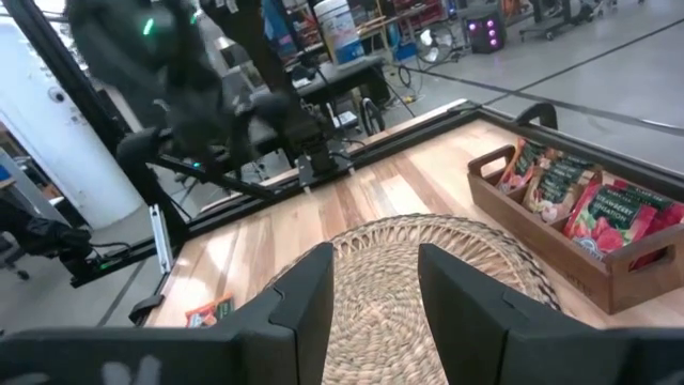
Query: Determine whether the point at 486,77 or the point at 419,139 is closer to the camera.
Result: point at 419,139
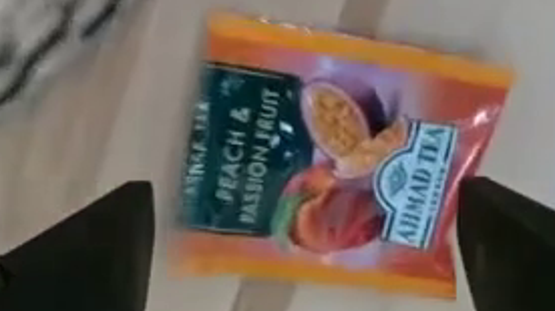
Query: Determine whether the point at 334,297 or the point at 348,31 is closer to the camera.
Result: point at 348,31
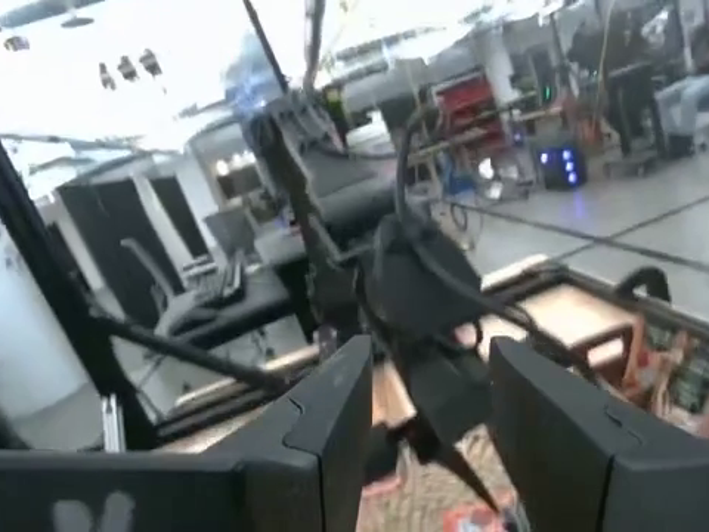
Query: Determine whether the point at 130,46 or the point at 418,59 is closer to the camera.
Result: point at 130,46
